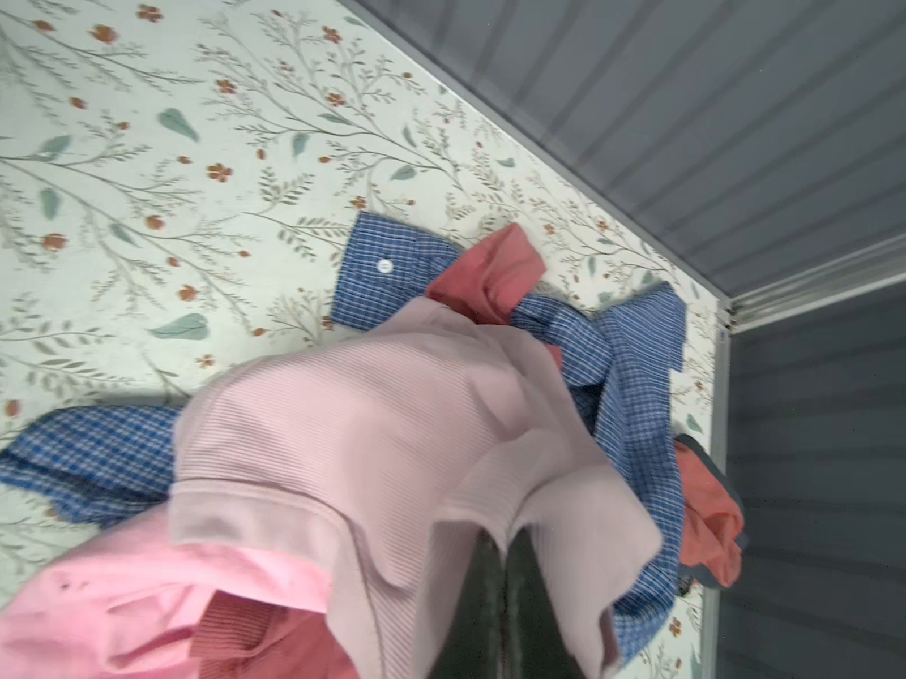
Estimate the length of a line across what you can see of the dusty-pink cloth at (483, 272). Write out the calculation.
True span ≈ 6.8 cm
Edges: (464, 252), (515, 306)
Span in pixels = √((515 − 464)² + (306 − 252)²) = 74 px
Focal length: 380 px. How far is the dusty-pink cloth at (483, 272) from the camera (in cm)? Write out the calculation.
Distance = focal length × true span / span in pixels = 380 × 6.8 / 74 = 34.9 cm
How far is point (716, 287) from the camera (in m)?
0.641
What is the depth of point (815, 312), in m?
0.554
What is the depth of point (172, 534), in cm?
17.8
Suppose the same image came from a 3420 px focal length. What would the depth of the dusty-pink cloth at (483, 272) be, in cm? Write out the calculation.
Distance = focal length × true span / span in pixels = 3420 × 6.8 / 74 = 314.3 cm
